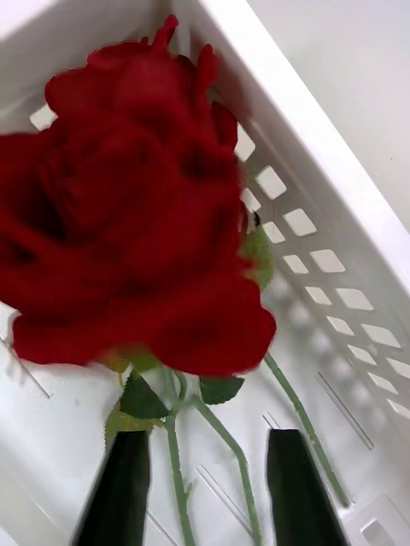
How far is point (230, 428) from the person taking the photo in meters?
0.238

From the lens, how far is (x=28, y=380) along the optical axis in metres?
0.224

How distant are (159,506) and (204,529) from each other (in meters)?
0.038

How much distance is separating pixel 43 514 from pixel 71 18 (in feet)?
0.922

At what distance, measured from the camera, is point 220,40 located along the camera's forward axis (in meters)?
0.129

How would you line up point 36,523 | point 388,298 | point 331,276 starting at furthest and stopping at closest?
point 36,523
point 331,276
point 388,298

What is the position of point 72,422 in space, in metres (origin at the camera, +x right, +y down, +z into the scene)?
(-0.088, 0.102, 0.227)

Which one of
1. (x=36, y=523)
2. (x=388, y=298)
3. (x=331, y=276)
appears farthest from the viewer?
(x=36, y=523)

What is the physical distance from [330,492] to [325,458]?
0.026m

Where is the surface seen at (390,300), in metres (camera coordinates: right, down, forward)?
(0.086, 0.012, 0.150)

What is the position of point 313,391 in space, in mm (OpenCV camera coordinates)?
(81, 85, 241)

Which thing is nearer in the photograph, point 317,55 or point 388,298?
point 388,298

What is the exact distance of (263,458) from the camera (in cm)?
24.0

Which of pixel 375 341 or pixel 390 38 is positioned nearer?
pixel 375 341

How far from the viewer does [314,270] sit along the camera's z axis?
0.638 feet

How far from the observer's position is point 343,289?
18.1 cm

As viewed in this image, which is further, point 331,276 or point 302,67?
point 302,67

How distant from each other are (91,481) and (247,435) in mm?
112

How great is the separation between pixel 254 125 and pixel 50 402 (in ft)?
0.696

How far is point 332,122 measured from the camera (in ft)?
0.785

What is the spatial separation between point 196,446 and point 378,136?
0.259m

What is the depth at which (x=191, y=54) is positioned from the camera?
0.494 feet

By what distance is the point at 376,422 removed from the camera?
0.245 meters
